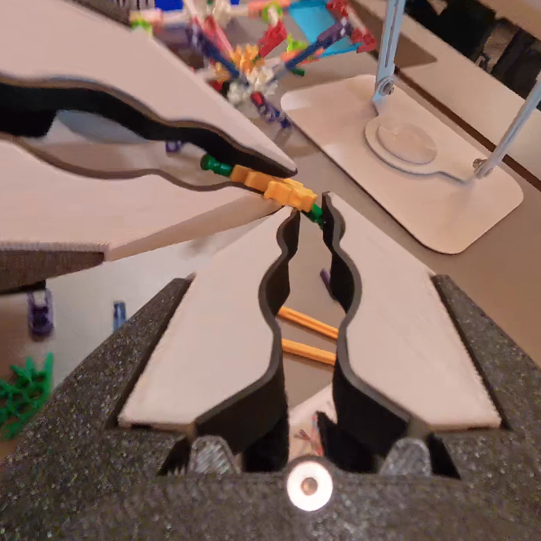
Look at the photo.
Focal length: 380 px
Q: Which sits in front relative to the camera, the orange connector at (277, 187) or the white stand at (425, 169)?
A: The orange connector.
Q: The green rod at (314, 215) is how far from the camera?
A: 13.4 cm.
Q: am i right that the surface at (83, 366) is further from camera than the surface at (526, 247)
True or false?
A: False.
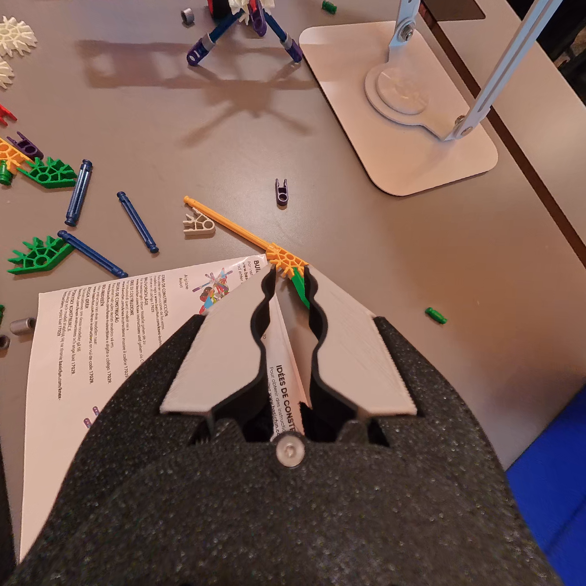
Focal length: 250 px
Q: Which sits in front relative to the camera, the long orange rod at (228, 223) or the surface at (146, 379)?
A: The surface at (146, 379).
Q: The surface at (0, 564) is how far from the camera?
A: 12.3 cm.
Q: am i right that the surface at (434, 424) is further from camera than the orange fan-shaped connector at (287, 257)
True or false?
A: False.
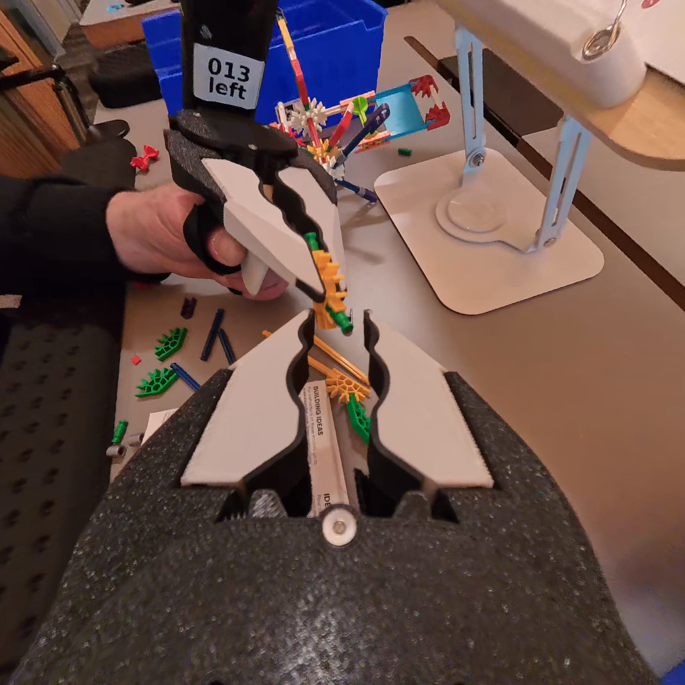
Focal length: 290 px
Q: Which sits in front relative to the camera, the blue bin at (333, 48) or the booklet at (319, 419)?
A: The booklet.
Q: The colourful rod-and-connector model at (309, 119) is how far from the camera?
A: 30.2 cm.
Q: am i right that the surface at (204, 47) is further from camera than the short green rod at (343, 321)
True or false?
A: True.
